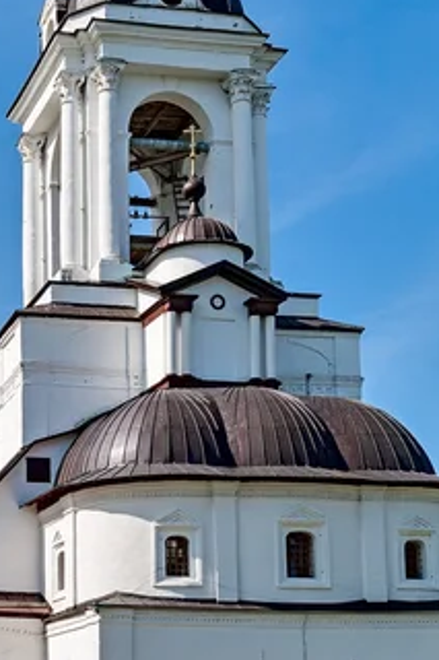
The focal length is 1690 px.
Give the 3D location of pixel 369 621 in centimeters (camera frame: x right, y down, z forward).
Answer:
(307, 595, 3492)

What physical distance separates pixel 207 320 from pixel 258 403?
11.7 ft

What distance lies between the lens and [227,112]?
43991 millimetres

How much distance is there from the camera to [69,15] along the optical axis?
43999 millimetres

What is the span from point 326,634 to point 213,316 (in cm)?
835

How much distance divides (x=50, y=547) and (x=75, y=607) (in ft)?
10.6

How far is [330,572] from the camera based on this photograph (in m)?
35.3

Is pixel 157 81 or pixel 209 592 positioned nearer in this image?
pixel 209 592

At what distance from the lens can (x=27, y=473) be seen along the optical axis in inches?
1540

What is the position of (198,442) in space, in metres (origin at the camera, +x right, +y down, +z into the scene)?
(-0.43, 2.34, 35.48)

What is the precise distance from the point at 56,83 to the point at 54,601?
14.1 meters

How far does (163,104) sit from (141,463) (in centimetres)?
1342

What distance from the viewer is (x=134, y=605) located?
110ft

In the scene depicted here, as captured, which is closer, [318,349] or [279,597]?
[279,597]

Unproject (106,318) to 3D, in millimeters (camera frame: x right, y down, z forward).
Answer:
(-2712, -272, 40448)

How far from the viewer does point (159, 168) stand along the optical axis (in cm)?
4629

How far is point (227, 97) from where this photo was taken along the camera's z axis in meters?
44.1

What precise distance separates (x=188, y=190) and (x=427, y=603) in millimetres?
12062

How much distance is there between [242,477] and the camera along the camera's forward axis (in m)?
34.8

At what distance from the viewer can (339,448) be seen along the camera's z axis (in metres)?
36.5

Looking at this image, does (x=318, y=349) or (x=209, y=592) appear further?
(x=318, y=349)
